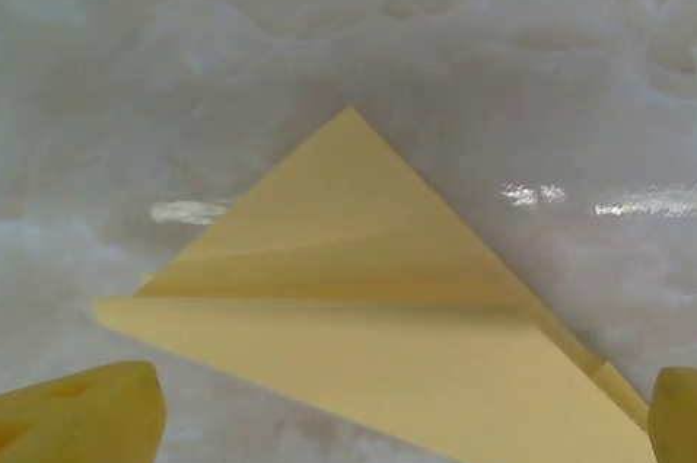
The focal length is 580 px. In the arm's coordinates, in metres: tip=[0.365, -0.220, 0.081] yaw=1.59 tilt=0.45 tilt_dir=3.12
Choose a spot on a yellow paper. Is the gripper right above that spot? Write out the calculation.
Yellow paper: pixel (340, 289)
Going straight down, the gripper lands at: (404, 330)
Offset right in the picture ≈ -0.016 m
Offset up in the picture ≈ 0.008 m
Picture right, in the arm's axes = (cos(yaw), sin(yaw)) = (cos(1.59), sin(1.59)) = (-0.019, 1.000)
Picture up, in the arm's axes = (-sin(yaw), cos(yaw)) = (-1.000, -0.019)
Move = offset right × picture right + offset up × picture up = -0.016 × (-0.019, 1.000) + 0.008 × (-1.000, -0.019) = (-0.008, -0.016) m
Target = tip + move = (0.365, -0.220) + (-0.008, -0.016) = (0.357, -0.236) m
Distance to move = √((-0.008)² + (-0.016)²) = 0.018 m
Lined up (within 0.02 m)? 0.018 < 0.02, so yes
